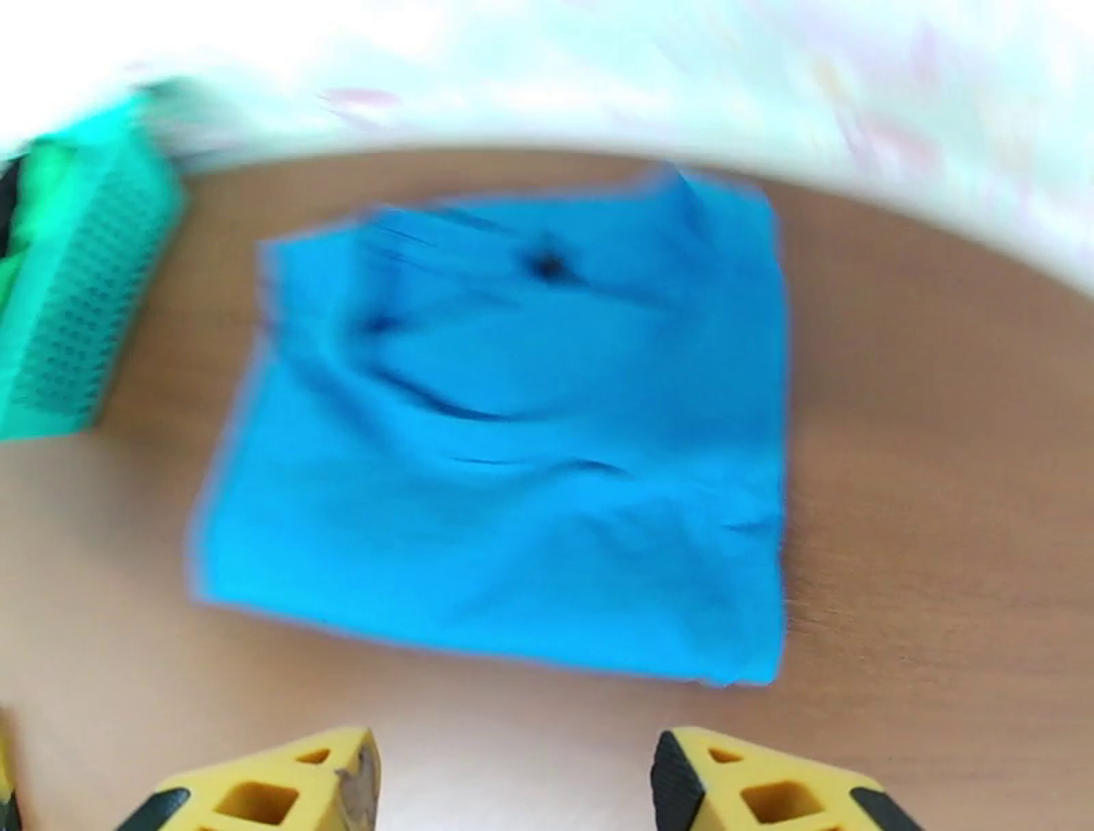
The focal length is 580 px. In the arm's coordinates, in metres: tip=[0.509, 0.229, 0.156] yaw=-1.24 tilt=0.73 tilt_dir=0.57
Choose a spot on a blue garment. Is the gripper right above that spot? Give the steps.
Blue garment: at (503, 443)
Going straight down, the gripper lands at: (605, 660)
Offset right in the image ≈ -0.034 m
Offset up in the image ≈ 0.078 m
Image right, in the arm's axes = (cos(yaw), sin(yaw)) = (cos(-1.24), sin(-1.24)) = (0.325, -0.946)
Image up, in the arm's axes = (-sin(yaw), cos(yaw)) = (0.946, 0.325)
Move = offset right × image right + offset up × image up = -0.034 × (0.325, -0.946) + 0.078 × (0.946, 0.325) = (0.063, 0.058) m
Goal = tip + move = (0.509, 0.229) + (0.063, 0.058) = (0.572, 0.287) m
Distance to move = √(0.063² + 0.058²) = 0.086 m
Lined up (within 0.02 m)? 0.086 ≥ 0.02, so no
